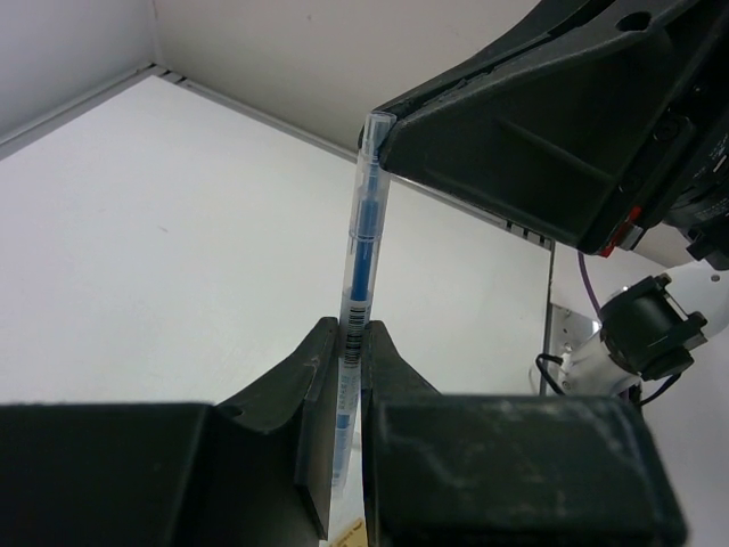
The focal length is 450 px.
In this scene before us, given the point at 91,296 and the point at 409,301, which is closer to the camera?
the point at 91,296

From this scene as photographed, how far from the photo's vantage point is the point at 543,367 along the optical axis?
53.7cm

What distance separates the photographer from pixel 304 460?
0.070 metres

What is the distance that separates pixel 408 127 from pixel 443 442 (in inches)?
3.76

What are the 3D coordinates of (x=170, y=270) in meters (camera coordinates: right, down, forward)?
(-0.219, -0.010, 0.493)

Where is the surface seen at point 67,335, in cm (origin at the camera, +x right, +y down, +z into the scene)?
(-28.4, 5.3, 41.7)

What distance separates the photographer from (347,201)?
0.645m

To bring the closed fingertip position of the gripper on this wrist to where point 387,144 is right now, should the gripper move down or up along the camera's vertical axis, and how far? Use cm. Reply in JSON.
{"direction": "up", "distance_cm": 5.1}

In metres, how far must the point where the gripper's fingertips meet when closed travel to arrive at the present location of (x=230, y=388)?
0.316

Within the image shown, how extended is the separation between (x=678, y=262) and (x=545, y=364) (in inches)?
15.05

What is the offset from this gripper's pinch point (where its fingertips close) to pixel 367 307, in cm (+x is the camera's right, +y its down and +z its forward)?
(0.6, -0.8, -1.1)

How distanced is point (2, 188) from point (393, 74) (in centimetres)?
53.5

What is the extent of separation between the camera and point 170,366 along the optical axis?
42.5cm

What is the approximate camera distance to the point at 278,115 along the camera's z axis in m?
0.801

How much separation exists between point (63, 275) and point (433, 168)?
47.1 cm

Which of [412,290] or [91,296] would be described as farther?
[412,290]

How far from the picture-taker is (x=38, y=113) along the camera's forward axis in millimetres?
626

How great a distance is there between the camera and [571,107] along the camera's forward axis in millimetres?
132

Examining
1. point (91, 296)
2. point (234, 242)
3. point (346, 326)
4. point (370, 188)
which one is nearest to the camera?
point (370, 188)

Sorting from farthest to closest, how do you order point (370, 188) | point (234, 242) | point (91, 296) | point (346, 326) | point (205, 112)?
point (205, 112) → point (234, 242) → point (91, 296) → point (346, 326) → point (370, 188)

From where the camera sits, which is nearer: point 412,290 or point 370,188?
point 370,188

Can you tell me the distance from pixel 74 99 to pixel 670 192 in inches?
30.83

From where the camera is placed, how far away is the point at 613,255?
716mm

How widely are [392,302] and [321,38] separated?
1.416 ft

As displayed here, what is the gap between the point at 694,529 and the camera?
0.449 metres

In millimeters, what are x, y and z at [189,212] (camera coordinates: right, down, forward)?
(-222, -83, 554)

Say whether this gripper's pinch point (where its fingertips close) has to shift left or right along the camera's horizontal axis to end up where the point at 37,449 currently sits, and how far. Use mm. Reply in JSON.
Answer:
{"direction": "left", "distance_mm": 19}
